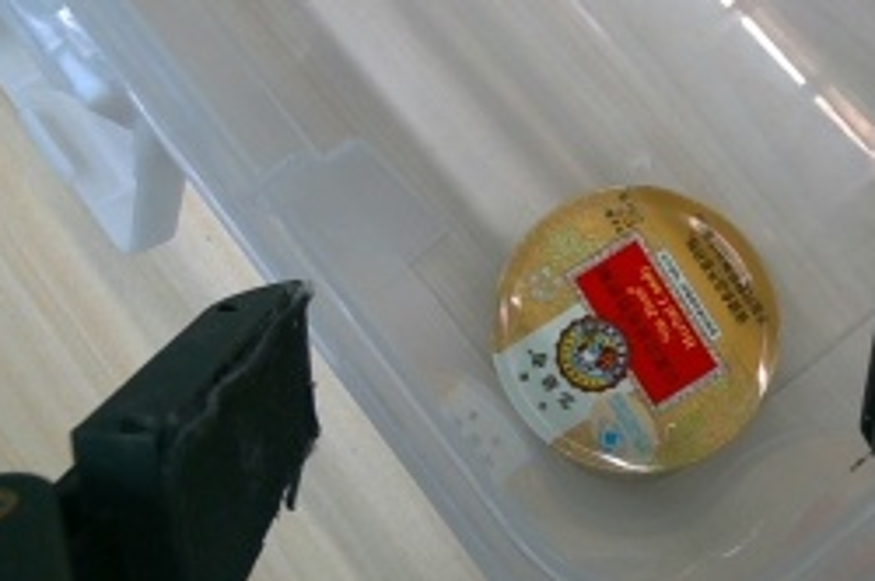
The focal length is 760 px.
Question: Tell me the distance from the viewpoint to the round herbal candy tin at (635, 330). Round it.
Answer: 18cm

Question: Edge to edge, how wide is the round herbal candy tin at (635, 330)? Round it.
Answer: 7cm

